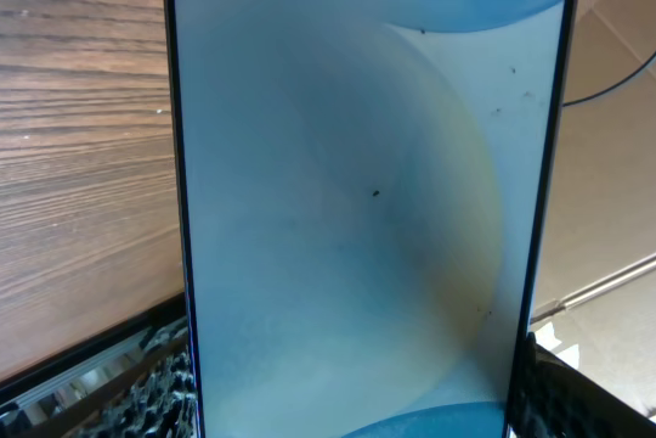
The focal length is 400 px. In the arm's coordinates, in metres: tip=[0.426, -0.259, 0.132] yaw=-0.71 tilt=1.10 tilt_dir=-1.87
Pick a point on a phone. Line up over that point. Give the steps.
Phone: pixel (365, 110)
Spot straight below the gripper: (357, 359)
Gap right in the picture ≈ 0.032 m
Gap up in the picture ≈ 0.030 m
Picture right, in the arm's axes = (cos(yaw), sin(yaw)) = (cos(-0.71), sin(-0.71)) = (0.758, -0.652)
Picture up, in the arm's axes = (-sin(yaw), cos(yaw)) = (0.652, 0.758)
Move = gap right * picture right + gap up * picture up = 0.032 * (0.758, -0.652) + 0.030 * (0.652, 0.758) = (0.044, 0.002) m
Goal = tip + move = (0.426, -0.259) + (0.044, 0.002) = (0.470, -0.257) m
Distance to move = sqrt(0.044^2 + 0.002^2) = 0.044 m
Lined up before moving (within 0.02 m)? 0.044 >= 0.02, so no
